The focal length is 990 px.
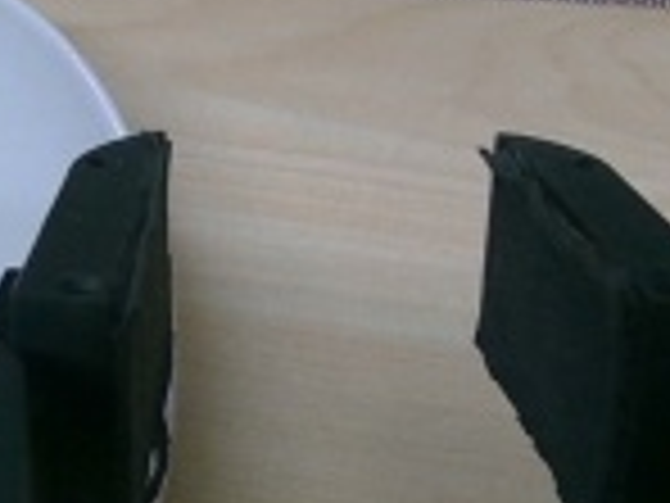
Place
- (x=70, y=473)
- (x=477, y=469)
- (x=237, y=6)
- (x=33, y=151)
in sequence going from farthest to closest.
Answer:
1. (x=237, y=6)
2. (x=33, y=151)
3. (x=477, y=469)
4. (x=70, y=473)

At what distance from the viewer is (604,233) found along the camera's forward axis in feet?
0.275

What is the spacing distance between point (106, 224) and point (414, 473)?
100 mm

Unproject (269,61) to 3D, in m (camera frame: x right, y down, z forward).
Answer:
(-0.014, -0.041, 0.210)

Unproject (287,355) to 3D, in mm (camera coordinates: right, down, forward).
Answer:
(-9, 18, 181)

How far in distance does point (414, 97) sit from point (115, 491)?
139 millimetres

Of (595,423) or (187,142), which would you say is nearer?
(595,423)

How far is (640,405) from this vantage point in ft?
0.254

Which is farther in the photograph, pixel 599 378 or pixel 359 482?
pixel 359 482

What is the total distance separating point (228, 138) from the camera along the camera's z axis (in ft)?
0.664

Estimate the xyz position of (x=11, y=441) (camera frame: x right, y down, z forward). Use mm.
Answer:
(-21, 12, 63)

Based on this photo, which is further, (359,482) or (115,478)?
(359,482)

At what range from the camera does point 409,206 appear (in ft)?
0.628

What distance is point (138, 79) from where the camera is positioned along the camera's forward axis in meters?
0.212

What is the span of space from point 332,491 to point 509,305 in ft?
0.265

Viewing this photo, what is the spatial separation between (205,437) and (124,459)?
10.0 cm

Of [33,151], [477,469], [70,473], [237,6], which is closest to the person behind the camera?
[70,473]

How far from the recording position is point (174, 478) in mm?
173

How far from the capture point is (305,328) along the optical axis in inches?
7.19

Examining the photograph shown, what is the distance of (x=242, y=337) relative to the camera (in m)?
0.183

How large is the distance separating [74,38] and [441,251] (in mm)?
98

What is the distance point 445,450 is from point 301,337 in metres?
0.032

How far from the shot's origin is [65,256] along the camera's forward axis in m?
0.078
